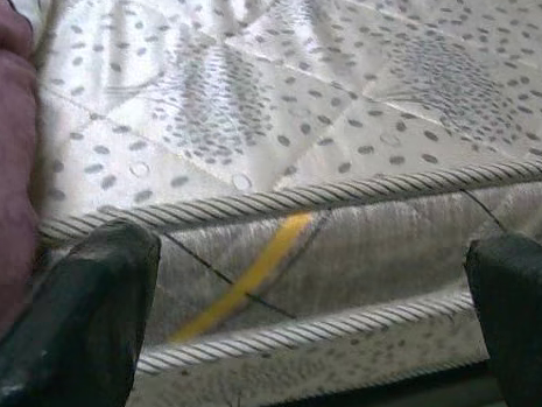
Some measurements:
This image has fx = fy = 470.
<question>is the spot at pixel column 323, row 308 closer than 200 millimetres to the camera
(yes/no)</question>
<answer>No.</answer>
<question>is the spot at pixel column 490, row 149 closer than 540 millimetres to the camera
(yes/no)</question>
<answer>Yes.</answer>
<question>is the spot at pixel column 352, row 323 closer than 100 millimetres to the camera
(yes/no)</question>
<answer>No.</answer>
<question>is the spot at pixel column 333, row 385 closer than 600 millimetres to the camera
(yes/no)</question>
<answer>Yes.</answer>
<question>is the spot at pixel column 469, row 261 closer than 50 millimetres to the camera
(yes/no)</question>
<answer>No.</answer>
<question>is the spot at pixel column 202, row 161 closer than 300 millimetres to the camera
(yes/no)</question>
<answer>Yes.</answer>
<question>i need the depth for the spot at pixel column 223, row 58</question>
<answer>292 millimetres.</answer>
